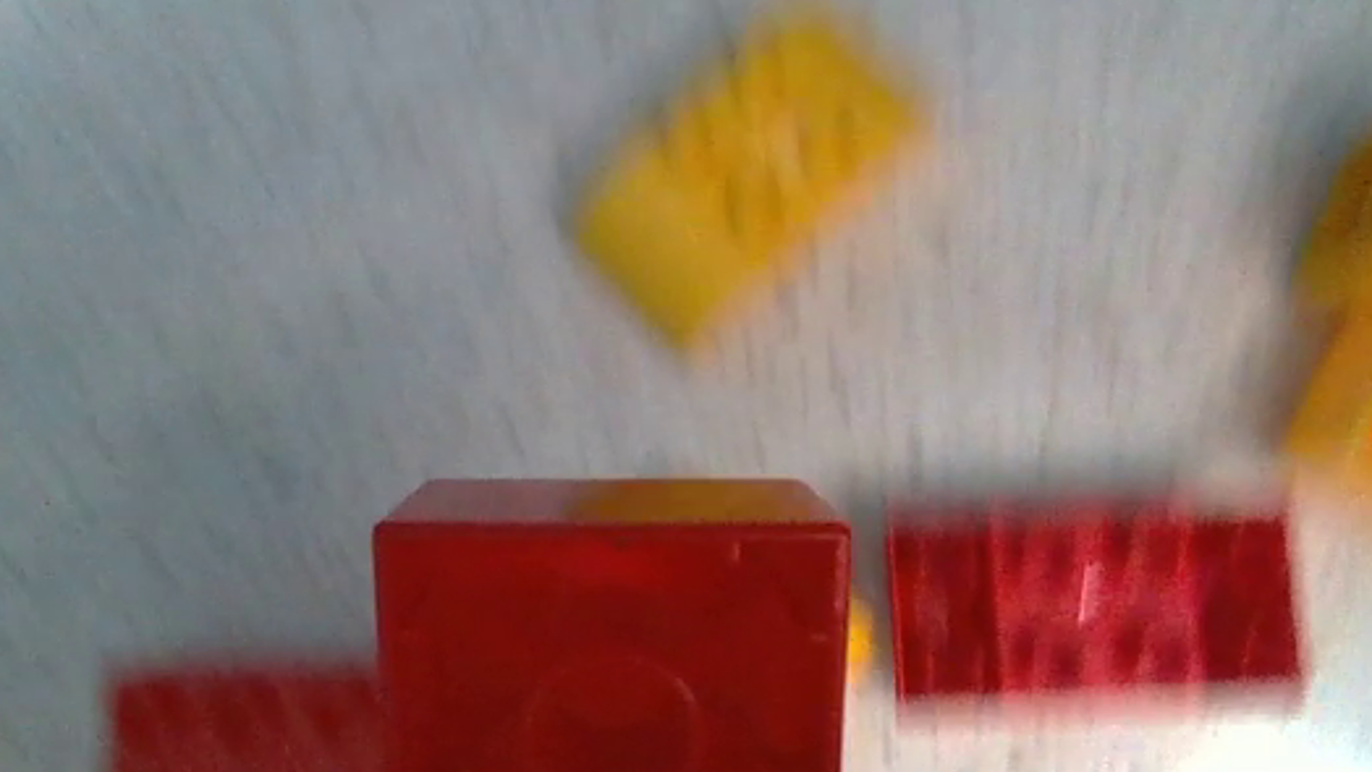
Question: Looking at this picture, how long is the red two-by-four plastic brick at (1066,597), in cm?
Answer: Roughly 6.1 centimetres

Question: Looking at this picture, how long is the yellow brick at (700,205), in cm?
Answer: Roughly 5.6 centimetres

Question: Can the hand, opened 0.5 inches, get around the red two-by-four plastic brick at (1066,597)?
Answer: No

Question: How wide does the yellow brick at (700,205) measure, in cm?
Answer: Roughly 3.1 centimetres

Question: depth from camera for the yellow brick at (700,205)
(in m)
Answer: Roughly 0.167 metres

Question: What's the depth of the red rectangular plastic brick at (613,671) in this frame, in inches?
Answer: Roughly 2.4 inches

